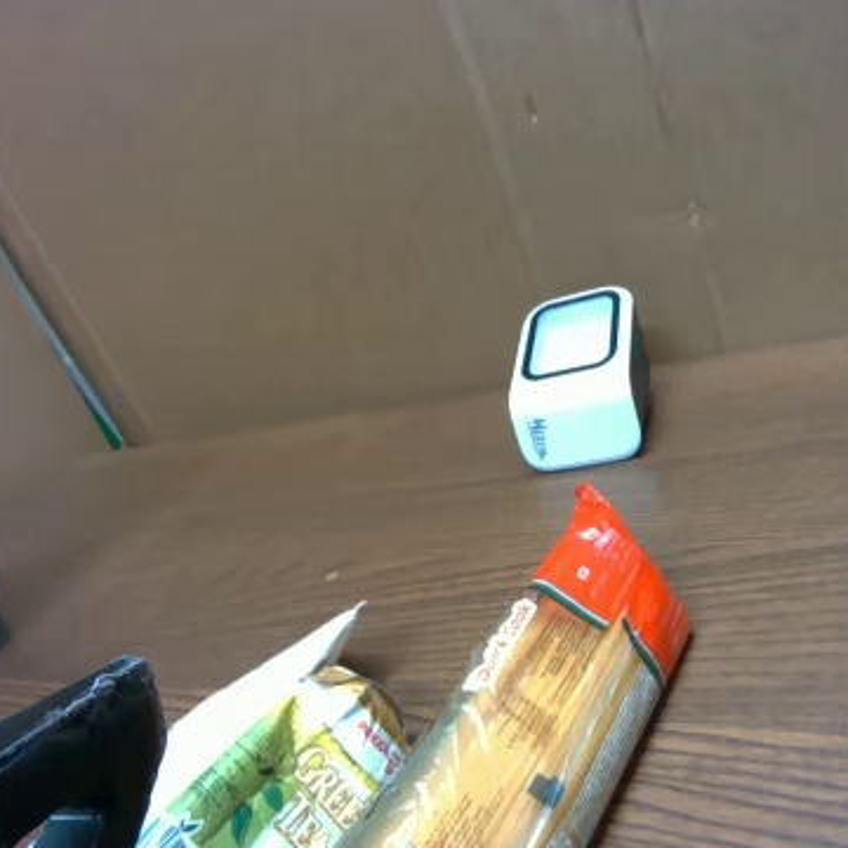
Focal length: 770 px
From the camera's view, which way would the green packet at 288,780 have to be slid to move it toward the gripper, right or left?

Right

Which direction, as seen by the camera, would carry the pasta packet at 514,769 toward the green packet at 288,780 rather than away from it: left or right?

Left

